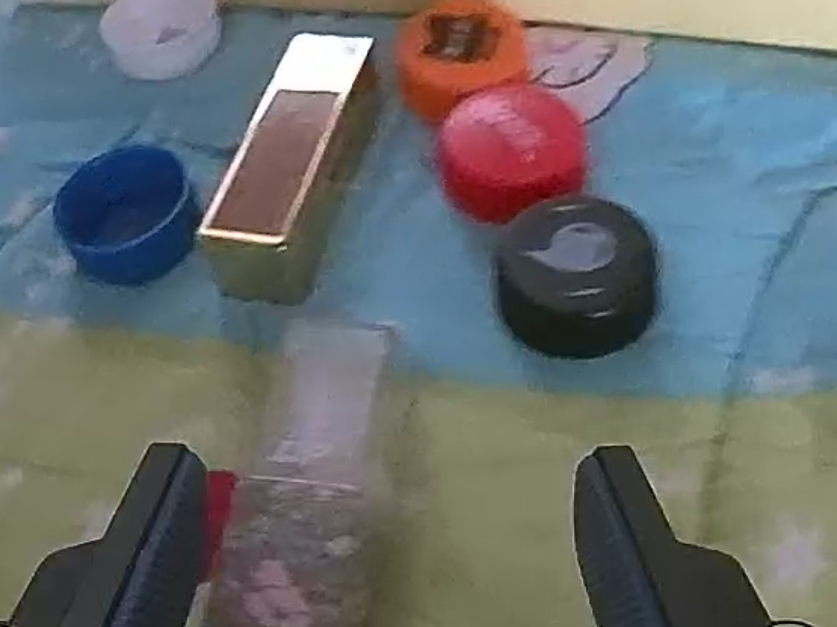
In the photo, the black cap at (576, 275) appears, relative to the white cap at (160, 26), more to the right.
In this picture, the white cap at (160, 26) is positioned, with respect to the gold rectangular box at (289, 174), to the left.
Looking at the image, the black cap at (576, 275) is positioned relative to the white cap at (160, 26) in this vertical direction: down.
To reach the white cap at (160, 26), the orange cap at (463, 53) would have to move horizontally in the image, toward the left.
